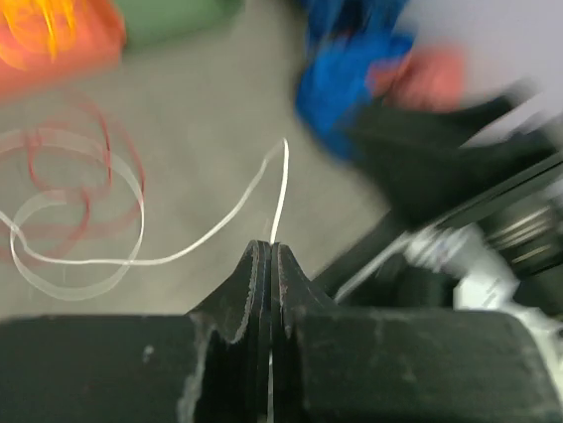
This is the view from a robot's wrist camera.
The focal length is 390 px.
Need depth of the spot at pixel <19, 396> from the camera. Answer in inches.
Approximately 1.2 in.

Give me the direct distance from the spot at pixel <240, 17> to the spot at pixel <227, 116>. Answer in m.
About 0.173 m.

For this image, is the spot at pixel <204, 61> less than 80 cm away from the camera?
Yes.

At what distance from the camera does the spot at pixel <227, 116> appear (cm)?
Maybe 55.4 cm.

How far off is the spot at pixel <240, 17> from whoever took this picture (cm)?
The camera is 59.8 cm from the spot at pixel <240, 17>.

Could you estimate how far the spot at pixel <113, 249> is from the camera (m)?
Its depth is about 0.448 m.

